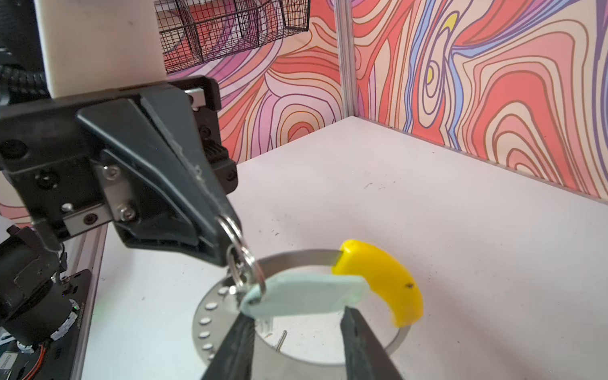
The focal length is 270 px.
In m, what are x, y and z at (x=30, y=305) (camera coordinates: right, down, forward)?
(-0.346, 0.135, 0.339)

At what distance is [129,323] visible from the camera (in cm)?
38.1

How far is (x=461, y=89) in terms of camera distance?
1.837 ft

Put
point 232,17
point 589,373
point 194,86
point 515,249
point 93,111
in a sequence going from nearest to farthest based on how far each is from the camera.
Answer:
point 93,111 → point 194,86 → point 589,373 → point 515,249 → point 232,17

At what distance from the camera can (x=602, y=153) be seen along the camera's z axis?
417 millimetres

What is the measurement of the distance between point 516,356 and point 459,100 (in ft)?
1.498

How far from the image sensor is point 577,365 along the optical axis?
10.54 inches

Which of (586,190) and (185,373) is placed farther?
(586,190)

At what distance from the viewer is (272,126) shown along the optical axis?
77.7cm

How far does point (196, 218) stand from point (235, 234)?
0.046ft

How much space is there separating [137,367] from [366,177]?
45.8 cm

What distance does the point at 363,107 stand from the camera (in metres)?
0.837

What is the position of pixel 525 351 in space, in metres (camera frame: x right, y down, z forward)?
(0.215, 0.145, 0.282)

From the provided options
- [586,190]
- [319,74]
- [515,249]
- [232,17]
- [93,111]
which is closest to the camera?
[93,111]

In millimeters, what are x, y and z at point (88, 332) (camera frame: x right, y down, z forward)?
(-304, 187, 383)

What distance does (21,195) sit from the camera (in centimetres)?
11.3

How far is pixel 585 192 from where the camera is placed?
0.453 metres

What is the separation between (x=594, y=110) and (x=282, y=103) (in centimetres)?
62.1

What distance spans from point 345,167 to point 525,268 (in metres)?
0.342

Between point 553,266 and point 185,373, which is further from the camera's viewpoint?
point 553,266

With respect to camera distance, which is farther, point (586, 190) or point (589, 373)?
point (586, 190)

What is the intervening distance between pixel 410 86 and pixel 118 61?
672mm

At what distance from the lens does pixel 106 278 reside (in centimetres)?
45.9
